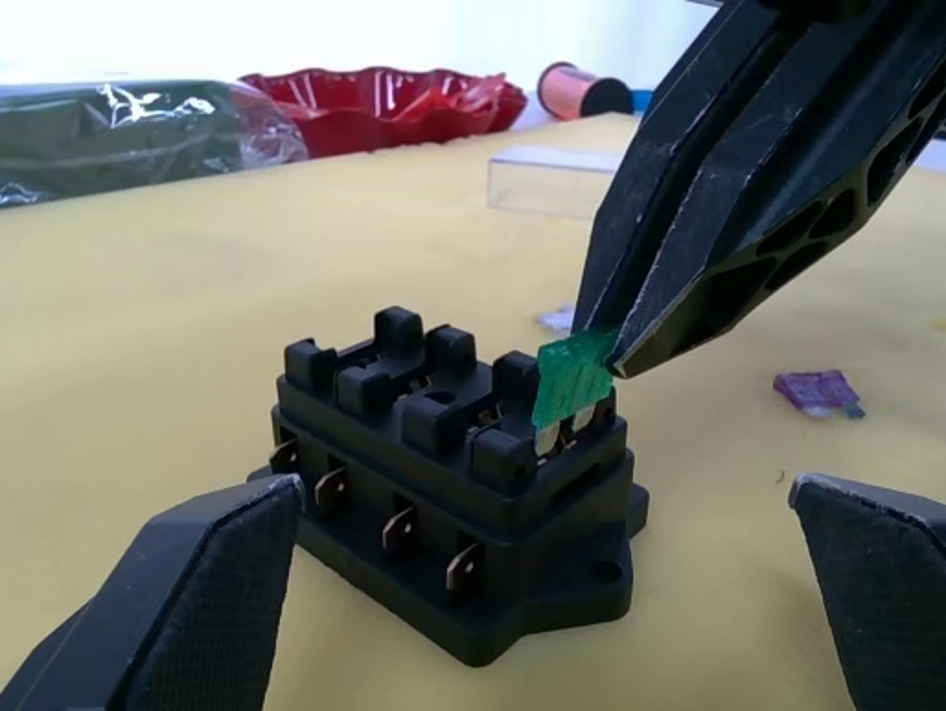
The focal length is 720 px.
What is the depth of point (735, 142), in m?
0.099
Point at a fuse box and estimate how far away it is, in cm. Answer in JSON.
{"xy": [451, 507], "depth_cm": 12.5}
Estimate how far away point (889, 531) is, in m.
0.080
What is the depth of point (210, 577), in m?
0.071
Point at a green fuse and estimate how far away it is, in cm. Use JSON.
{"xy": [565, 380], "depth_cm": 11.2}
